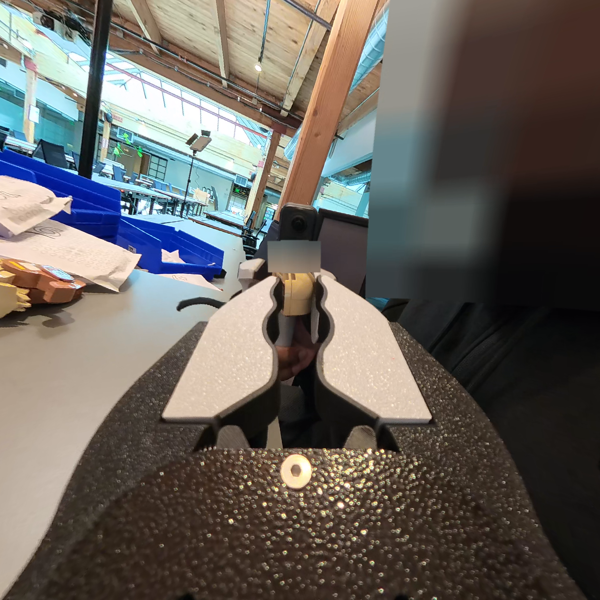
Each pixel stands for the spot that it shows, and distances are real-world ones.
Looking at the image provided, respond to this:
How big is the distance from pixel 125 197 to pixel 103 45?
4.060 metres

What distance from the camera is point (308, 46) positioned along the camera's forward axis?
3.188 m

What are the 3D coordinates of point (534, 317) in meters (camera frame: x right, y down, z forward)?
(0.171, 0.013, 0.184)

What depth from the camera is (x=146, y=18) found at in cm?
395.3

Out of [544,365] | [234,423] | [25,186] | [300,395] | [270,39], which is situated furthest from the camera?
[270,39]

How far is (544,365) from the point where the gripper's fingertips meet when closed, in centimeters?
16.6

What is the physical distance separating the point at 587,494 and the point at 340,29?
1.955 m

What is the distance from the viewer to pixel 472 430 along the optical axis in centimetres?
6.0

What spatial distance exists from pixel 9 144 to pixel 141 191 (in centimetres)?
227.3

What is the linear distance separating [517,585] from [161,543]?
0.054 meters

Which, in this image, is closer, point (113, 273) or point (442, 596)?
point (442, 596)

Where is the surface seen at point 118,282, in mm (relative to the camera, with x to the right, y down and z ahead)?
(-258, -26, 358)

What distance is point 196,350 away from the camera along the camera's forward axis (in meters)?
0.081

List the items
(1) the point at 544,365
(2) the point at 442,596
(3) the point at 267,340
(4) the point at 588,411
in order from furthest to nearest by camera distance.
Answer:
(1) the point at 544,365
(4) the point at 588,411
(3) the point at 267,340
(2) the point at 442,596

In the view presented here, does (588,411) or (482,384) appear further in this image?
(482,384)

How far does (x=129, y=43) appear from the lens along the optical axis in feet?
14.681

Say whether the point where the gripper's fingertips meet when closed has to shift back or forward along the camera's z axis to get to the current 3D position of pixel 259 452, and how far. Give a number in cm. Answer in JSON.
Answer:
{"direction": "back", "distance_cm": 9.0}

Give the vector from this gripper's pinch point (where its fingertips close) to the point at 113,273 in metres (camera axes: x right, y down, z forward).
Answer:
(-0.265, -0.026, 0.217)

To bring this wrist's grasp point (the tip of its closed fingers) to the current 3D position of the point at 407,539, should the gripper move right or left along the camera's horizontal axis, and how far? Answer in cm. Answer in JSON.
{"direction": "right", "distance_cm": 1.9}

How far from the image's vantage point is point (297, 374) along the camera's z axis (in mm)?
268

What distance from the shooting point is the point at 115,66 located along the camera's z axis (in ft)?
16.150

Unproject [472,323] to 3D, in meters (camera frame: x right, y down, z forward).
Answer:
(0.156, 0.022, 0.227)

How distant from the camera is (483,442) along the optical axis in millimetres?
58

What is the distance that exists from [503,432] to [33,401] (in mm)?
306

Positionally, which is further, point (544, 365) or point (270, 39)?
point (270, 39)

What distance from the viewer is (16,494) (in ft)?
0.406

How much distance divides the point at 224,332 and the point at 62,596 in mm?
61
